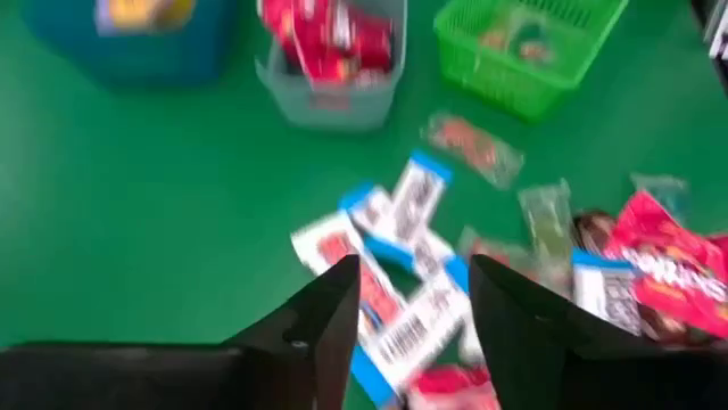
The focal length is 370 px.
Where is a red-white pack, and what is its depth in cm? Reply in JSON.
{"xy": [676, 256], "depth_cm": 21.8}
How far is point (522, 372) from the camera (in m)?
0.07
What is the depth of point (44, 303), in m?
0.24
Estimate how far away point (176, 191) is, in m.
0.28
